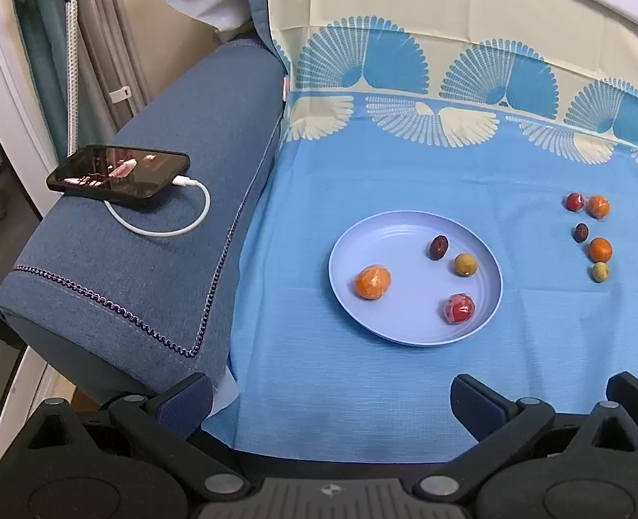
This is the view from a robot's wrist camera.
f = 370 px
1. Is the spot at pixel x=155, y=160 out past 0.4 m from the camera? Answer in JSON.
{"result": false}
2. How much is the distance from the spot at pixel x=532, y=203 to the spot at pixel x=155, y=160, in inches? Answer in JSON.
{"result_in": 20.4}
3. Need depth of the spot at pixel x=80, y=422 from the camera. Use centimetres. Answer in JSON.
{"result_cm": 7.2}
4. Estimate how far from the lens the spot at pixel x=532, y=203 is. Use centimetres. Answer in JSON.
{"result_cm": 49.7}
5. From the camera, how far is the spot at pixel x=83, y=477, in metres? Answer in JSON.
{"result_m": 0.051}
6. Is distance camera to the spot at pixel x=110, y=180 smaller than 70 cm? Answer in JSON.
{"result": true}
